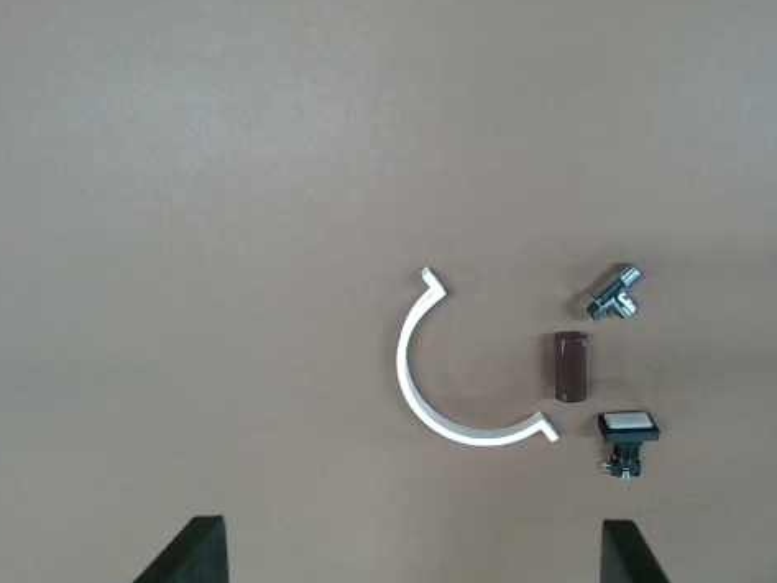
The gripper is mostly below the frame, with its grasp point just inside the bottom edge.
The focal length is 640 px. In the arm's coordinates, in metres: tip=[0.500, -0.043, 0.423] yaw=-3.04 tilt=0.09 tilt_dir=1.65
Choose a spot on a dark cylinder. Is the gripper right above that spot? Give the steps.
Dark cylinder: at (570, 344)
Spot straight below the gripper: (443, 299)
Offset right in the picture ~ 0.115 m
Offset up in the picture ~ -0.040 m
Picture right, in the arm's axes = (cos(yaw), sin(yaw)) = (cos(-3.04), sin(-3.04)) = (-0.995, -0.101)
Picture up, in the arm's axes = (-sin(yaw), cos(yaw)) = (0.101, -0.995)
Move = offset right * picture right + offset up * picture up = 0.115 * (-0.995, -0.101) + (-0.040) * (0.101, -0.995) = (-0.118, 0.028) m
Goal = tip + move = (0.500, -0.043) + (-0.118, 0.028) = (0.382, -0.015) m
Length of the move = sqrt((-0.118)**2 + 0.028**2) = 0.121 m
Lined up (within 0.02 m)? 0.121 >= 0.02, so no
